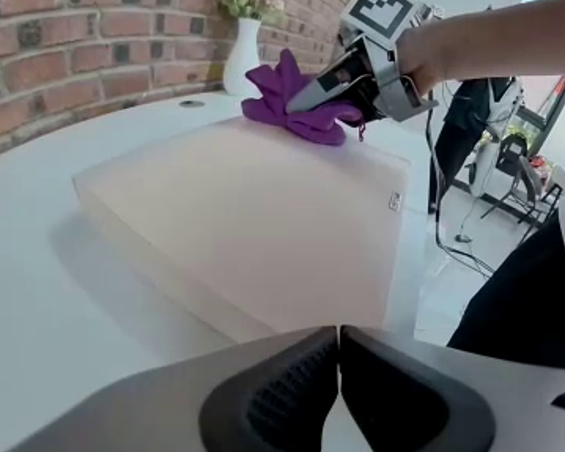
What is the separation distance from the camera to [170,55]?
1.617ft

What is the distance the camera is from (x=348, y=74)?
0.761ft

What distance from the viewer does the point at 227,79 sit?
0.61 metres

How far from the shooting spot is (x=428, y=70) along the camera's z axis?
0.21m

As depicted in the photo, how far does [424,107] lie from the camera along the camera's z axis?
0.23 metres

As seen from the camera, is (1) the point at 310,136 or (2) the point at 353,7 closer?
(2) the point at 353,7

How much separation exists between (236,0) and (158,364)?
715 mm

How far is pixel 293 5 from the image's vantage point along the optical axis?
718 millimetres

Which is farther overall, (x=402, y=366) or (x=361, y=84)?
(x=361, y=84)

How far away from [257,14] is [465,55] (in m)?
0.57

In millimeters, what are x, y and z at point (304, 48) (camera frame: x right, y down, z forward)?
(65, -817, 941)

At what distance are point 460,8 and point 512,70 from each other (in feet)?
8.45

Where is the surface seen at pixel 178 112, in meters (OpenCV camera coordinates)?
(-0.227, -0.233, 0.475)

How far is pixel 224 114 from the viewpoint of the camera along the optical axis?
0.50 m

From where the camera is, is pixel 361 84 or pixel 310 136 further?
pixel 310 136

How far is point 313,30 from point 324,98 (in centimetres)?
102.0

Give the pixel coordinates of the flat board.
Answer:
(246, 213)

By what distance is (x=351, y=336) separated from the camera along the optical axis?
0.309 ft
